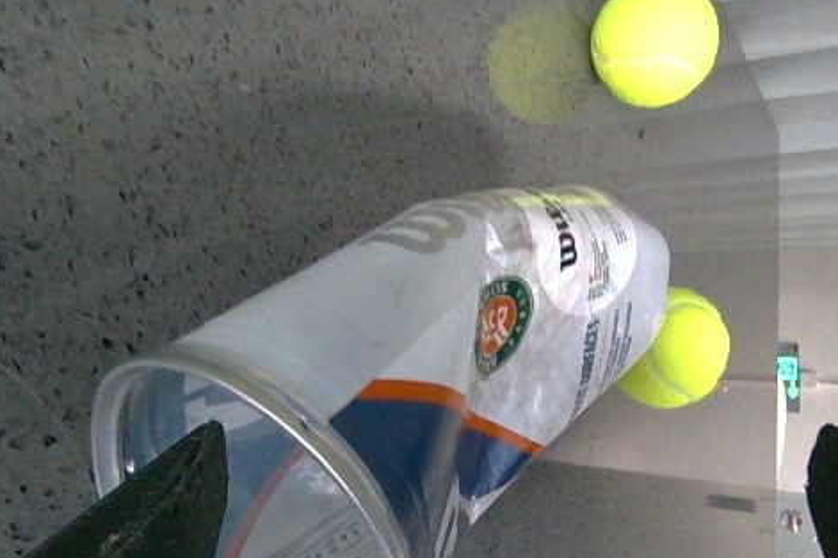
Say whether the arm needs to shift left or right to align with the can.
left
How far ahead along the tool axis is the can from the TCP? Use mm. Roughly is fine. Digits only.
22
